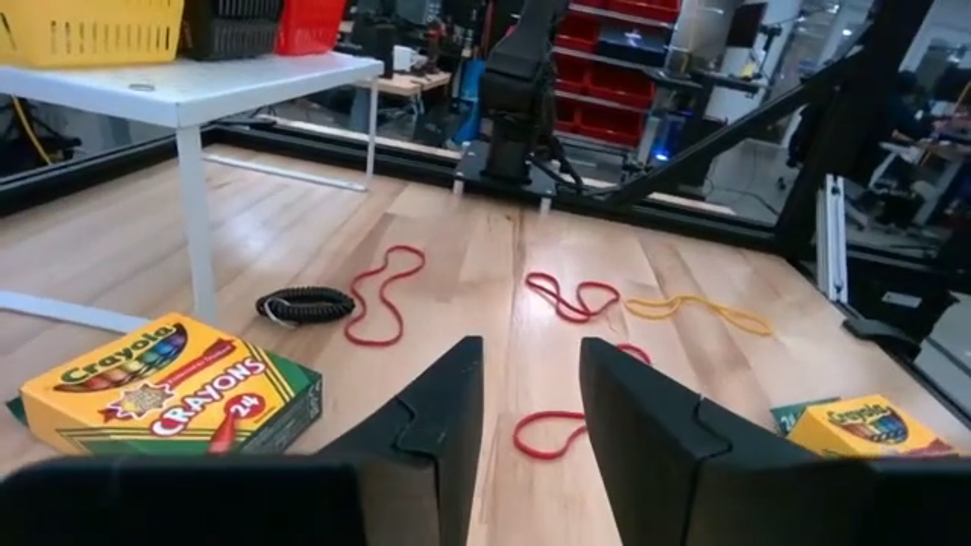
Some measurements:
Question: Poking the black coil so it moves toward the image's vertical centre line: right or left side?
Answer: left

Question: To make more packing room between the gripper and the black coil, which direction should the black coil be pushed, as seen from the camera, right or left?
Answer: left

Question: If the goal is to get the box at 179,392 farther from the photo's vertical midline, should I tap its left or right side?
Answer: right

